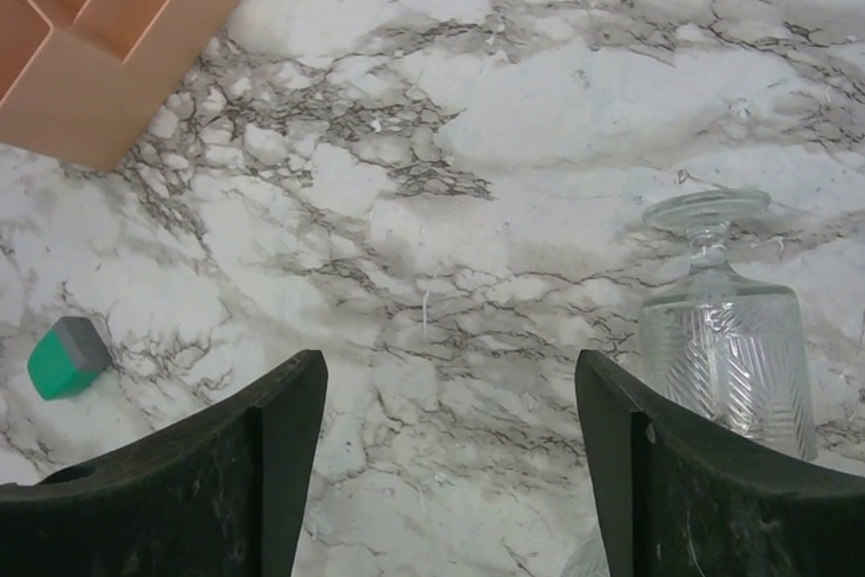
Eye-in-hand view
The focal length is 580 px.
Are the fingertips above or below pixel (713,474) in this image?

above

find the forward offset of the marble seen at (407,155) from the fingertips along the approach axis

20.9 centimeters

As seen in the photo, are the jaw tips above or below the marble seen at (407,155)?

below

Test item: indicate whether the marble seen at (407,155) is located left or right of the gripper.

left

